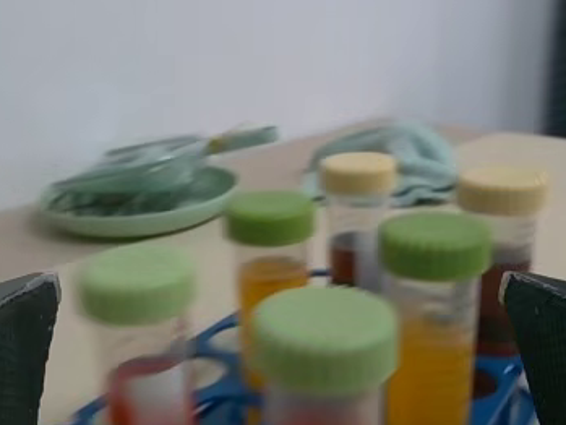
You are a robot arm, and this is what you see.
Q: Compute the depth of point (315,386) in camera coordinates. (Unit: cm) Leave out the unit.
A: 14.0
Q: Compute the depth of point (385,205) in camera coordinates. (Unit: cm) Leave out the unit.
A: 28.9
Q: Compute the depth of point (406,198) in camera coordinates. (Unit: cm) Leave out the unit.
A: 62.2
